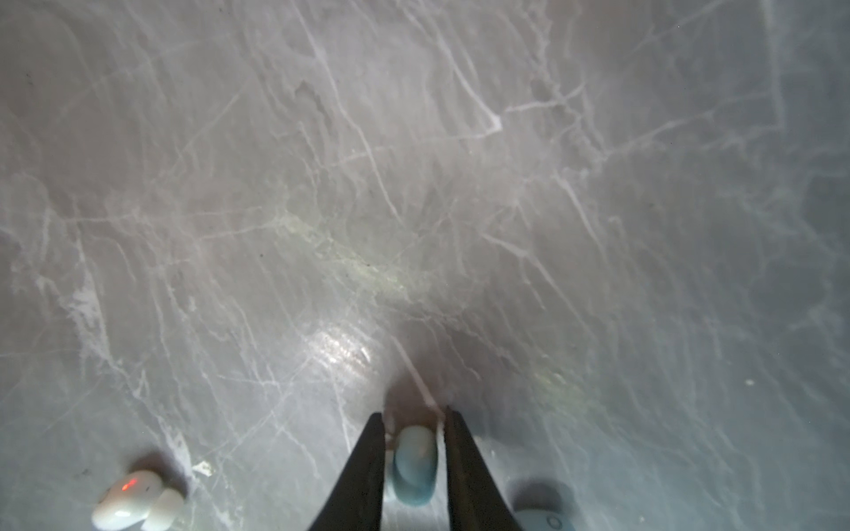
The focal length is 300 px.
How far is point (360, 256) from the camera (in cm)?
9.2
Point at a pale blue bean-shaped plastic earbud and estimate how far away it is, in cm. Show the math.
Position in the image: (414, 461)
Edge pixels: (393, 463), (436, 468)
Size in the image = √((436 - 393)² + (468 - 463)²) = 43 px
Actual size ≈ 1.3 cm
Distance from the camera = focal length × actual size / size in the image = 300 × 1.3 / 43 = 9.1 cm
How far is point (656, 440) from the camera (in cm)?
9.1
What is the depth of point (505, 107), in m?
0.080
